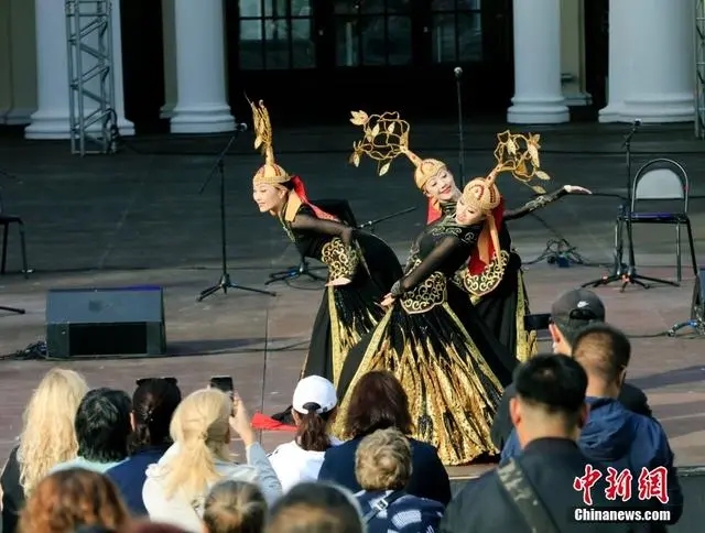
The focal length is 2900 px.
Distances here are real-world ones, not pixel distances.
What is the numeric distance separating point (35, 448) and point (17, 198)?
73.8ft

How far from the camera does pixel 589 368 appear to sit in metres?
8.56

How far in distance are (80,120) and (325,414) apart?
26719 millimetres

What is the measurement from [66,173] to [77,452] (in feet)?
85.6

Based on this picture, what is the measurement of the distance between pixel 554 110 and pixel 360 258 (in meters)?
27.2

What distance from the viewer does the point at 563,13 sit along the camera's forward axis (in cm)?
4802

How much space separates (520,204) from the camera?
2936 cm

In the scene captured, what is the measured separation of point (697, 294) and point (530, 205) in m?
3.43

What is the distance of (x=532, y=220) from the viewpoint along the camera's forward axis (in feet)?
92.4

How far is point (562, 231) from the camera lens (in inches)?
1054

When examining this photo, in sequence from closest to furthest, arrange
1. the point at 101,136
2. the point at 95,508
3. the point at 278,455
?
the point at 95,508, the point at 278,455, the point at 101,136

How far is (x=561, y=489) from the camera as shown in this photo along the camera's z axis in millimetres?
6982

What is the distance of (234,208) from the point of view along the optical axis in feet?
98.4

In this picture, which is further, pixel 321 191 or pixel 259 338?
pixel 321 191

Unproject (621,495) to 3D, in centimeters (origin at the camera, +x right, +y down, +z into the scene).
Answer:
(70, 60, 758)

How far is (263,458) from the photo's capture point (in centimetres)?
963

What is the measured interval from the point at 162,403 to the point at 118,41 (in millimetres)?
31244

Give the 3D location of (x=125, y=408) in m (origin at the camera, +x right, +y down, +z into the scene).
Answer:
(-0.75, 0.47, 9.54)

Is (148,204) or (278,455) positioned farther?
(148,204)

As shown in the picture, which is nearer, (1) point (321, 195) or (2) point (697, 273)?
(2) point (697, 273)

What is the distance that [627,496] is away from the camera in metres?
7.61

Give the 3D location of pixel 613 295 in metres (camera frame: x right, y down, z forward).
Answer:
(1.93, 0.22, 21.45)

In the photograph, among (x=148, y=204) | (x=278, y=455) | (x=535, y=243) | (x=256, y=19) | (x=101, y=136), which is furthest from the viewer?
(x=256, y=19)
